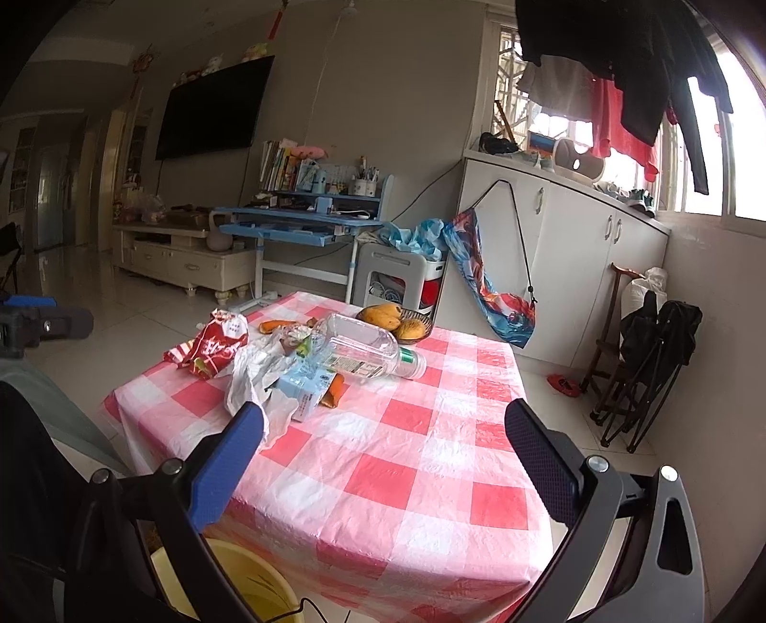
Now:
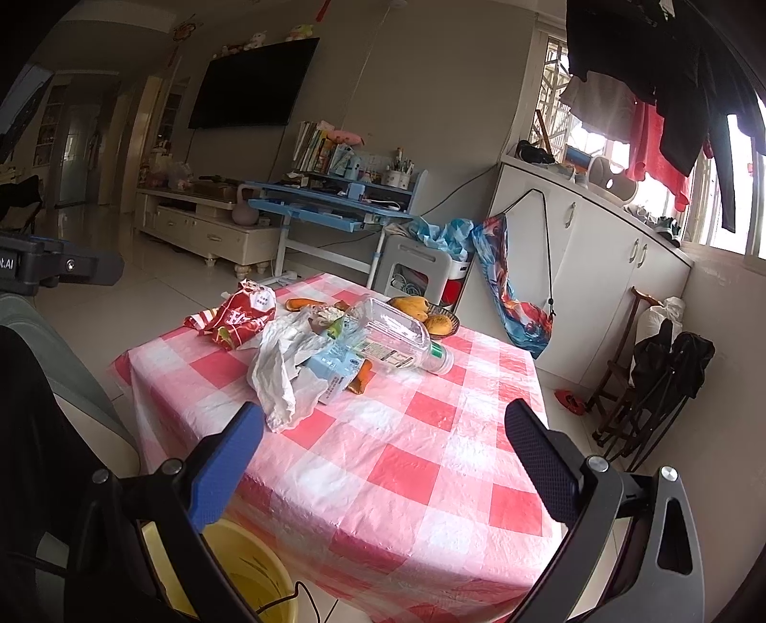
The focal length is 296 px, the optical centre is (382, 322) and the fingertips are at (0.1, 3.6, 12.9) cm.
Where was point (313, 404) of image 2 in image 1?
[287, 422]
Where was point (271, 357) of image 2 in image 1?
[242, 383]
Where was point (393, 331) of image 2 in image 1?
[358, 343]
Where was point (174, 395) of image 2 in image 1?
[159, 427]
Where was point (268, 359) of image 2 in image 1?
[240, 384]
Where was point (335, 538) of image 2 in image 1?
[318, 549]
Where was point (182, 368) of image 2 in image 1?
[164, 401]
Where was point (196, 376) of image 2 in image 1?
[178, 408]
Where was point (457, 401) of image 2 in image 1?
[433, 404]
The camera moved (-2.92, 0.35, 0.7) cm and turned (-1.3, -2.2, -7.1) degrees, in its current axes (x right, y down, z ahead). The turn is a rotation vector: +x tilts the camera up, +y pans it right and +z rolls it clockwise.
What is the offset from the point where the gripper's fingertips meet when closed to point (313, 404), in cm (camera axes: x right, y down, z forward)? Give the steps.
Same point in image 1: (287, 422)
Lens distortion: too large to triangulate
Estimated depth: about 26.4 cm
Right of the camera: about -6.4 cm
Down from the camera: about 7.7 cm
Offset = (right, down, depth) - fingertips = (-6.4, 7.7, 26.4) - (0.1, 3.6, 12.9) = (-6.5, 4.1, 13.5) cm
If I closed now, would that point be between the fingertips? no
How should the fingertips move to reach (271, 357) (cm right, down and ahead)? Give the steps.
Same point in image 1: (242, 383)
Lens distortion: too large to triangulate
Estimated depth: about 26.5 cm
Right of the camera: about -10.5 cm
Down from the camera: about 3.4 cm
Offset = (right, down, depth) - fingertips = (-10.5, 3.4, 26.5) - (0.1, 3.6, 12.9) = (-10.6, -0.2, 13.6) cm
If I closed now, would that point be between the fingertips? no
